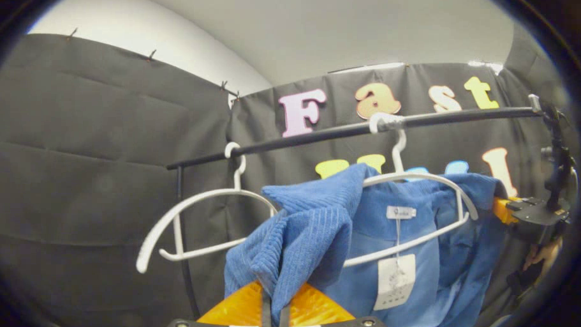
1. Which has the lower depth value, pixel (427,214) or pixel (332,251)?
Pixel (332,251)
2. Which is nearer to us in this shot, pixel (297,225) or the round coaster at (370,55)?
Can't see any round coaster
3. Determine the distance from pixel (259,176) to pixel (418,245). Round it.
95 cm
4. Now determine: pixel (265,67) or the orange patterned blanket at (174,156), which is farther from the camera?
Not in frame
